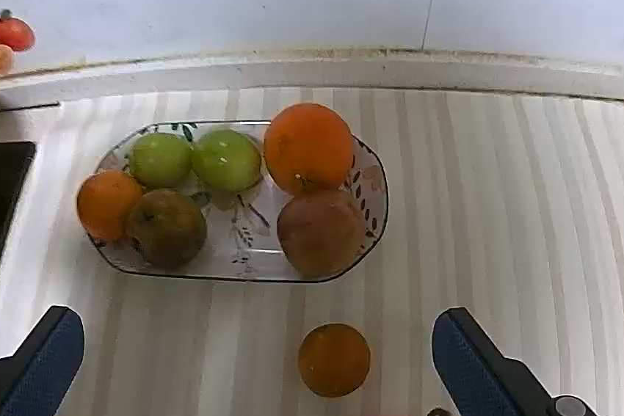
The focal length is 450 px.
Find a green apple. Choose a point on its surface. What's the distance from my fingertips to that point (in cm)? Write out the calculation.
Where the fingertips would meet: pixel (262, 309), depth ≈ 12.9 cm
Green apple: pixel (228, 161), depth ≈ 38.2 cm
Forward = object depth − fingertip depth = 38.2 − 12.9 = 25.3 cm
Right of the fingertips ≈ -2.6 cm
Down from the fingertips ≈ -5.6 cm
Straight-line distance = √(forward² + right² + down²) = √(25.3² + (-2.6)² + (-5.6)²) = 26.0 cm
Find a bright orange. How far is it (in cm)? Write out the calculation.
Position in the image: (106, 198)
Edge pixels: (91, 236), (120, 171)
Size in the image = √((120 − 91)² + (236 − 171)²) = 71 px
True size ≈ 6.1 cm
Distance from the camera = focal length × true size / size in the image = 450 × 6.1 / 71 = 38.7 cm
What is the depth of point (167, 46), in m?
0.452
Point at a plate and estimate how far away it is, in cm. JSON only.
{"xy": [241, 248], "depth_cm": 38.7}
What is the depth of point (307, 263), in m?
0.327
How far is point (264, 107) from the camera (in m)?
0.471
